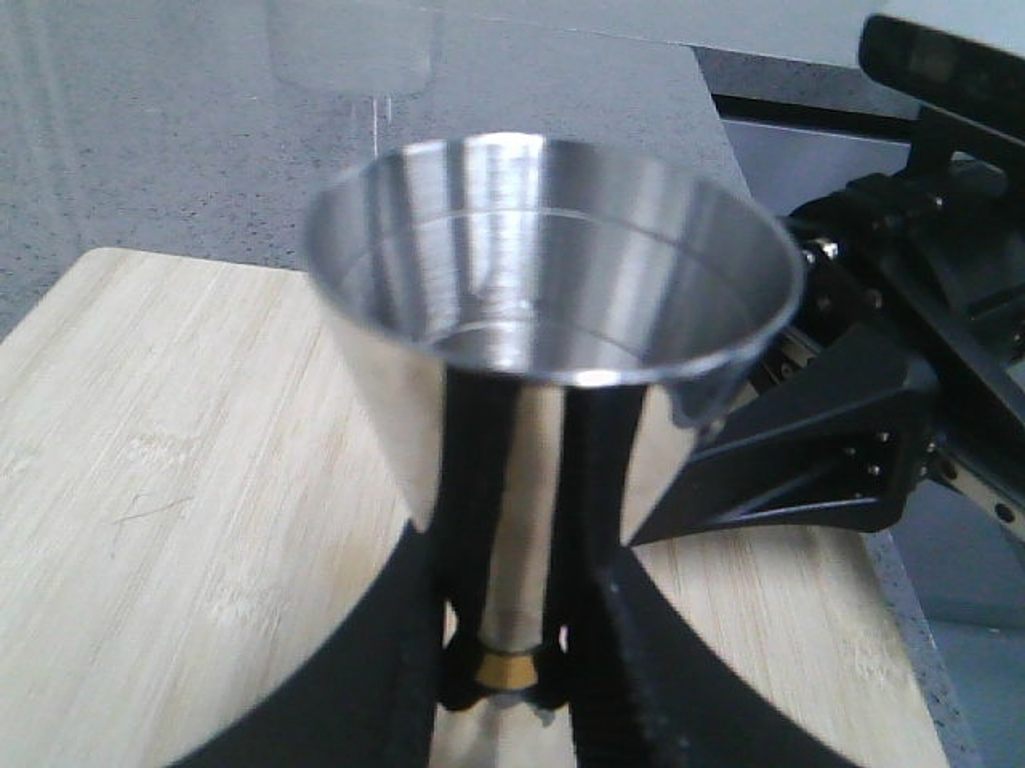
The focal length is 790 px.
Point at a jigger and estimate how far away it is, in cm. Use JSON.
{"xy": [556, 308], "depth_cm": 11.2}
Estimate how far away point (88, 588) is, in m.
0.194
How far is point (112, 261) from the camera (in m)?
0.301
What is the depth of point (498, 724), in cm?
17.5
